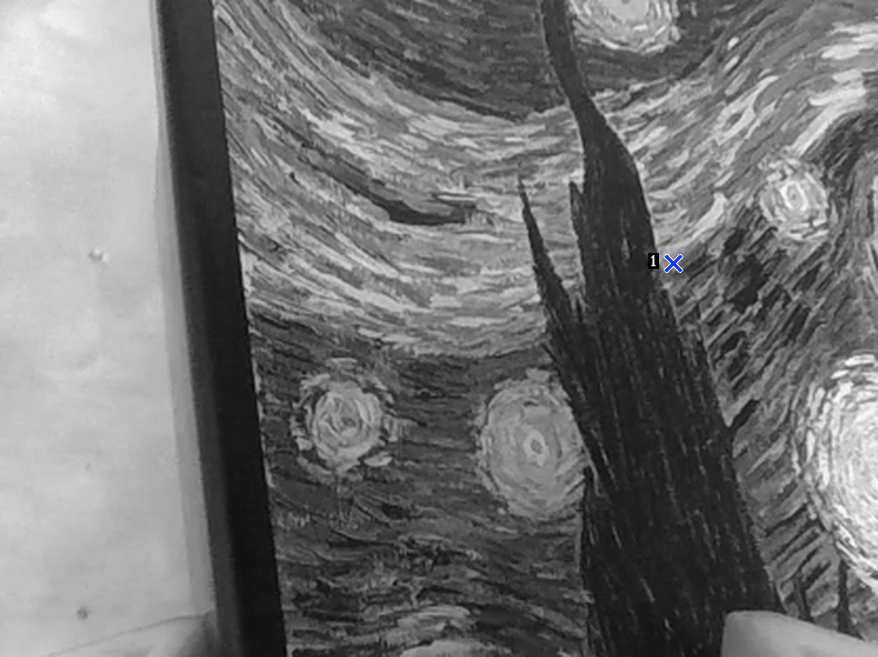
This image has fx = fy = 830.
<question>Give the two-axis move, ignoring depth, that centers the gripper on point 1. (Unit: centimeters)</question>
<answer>2 centimetres to the right; 3 centimetres up</answer>
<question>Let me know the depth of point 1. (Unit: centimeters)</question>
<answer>10 centimetres</answer>
